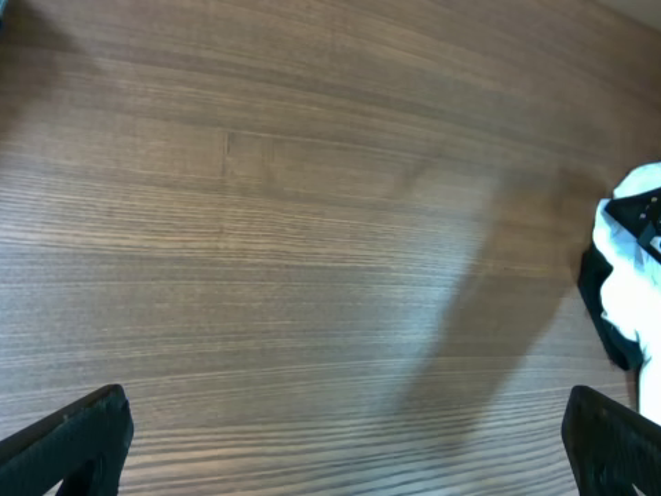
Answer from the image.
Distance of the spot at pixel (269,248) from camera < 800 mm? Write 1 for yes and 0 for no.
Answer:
1
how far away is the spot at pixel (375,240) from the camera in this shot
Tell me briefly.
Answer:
391 mm, roughly.
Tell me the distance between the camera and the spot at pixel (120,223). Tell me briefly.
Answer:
313 mm, roughly.
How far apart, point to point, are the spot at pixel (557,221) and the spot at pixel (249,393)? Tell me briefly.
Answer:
Approximately 377 mm.
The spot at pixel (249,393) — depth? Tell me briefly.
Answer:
It's 329 mm away.
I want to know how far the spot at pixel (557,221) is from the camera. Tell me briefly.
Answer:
Maybe 489 mm.
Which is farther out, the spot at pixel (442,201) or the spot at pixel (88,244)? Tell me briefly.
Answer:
The spot at pixel (442,201) lies farther out.
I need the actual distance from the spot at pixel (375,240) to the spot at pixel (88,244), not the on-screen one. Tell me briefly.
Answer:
About 219 mm, straight-line.
